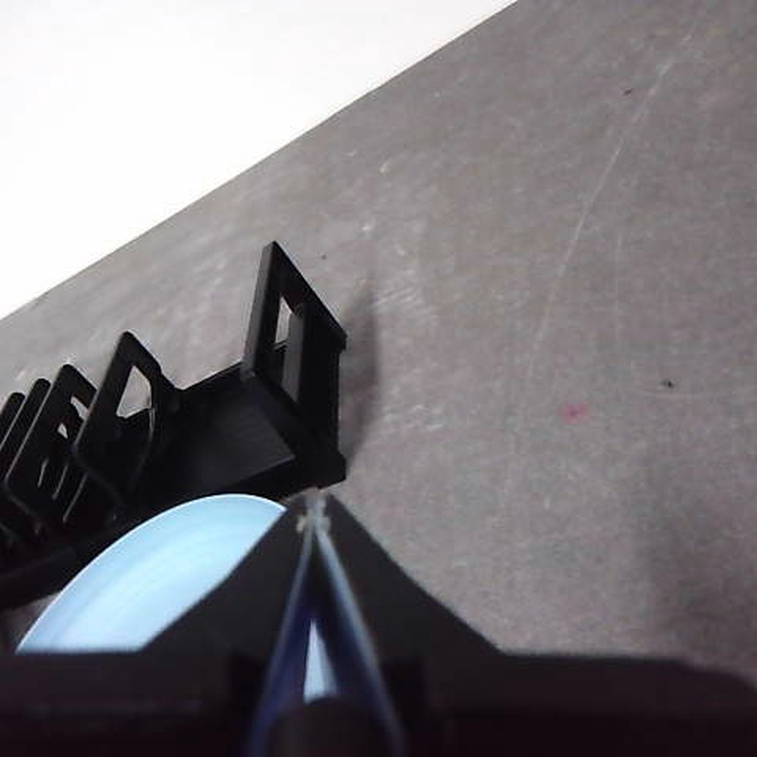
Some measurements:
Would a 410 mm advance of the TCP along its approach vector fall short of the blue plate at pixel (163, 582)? No
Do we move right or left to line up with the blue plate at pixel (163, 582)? left
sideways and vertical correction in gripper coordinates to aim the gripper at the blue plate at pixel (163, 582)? 74 mm left; 148 mm down
